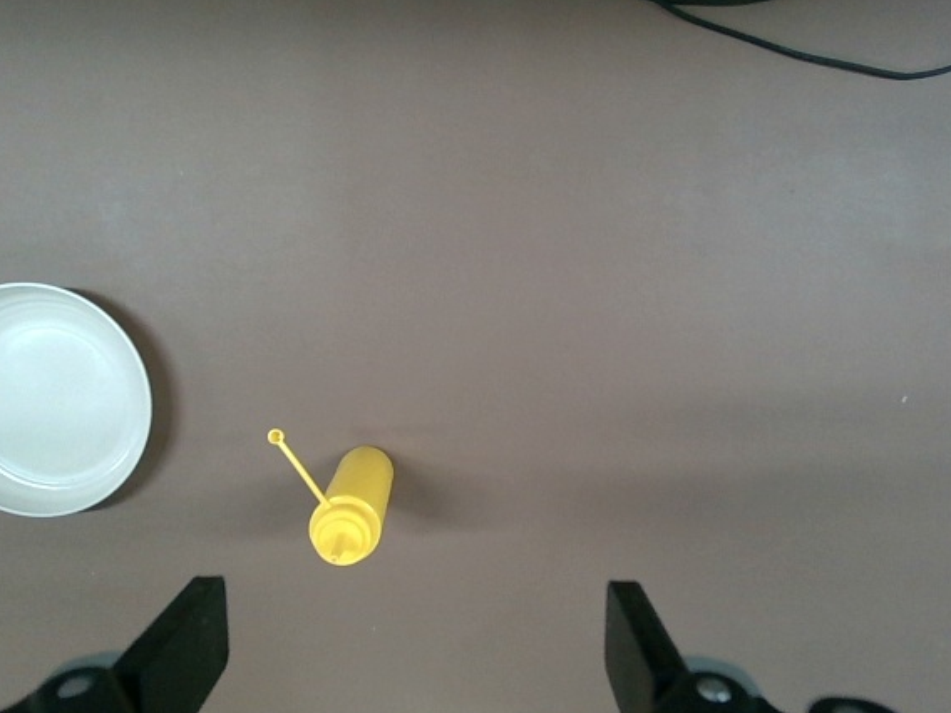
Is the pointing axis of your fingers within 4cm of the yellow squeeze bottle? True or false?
False
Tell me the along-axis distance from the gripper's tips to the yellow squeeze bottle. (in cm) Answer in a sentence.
I'd say 25.4cm.
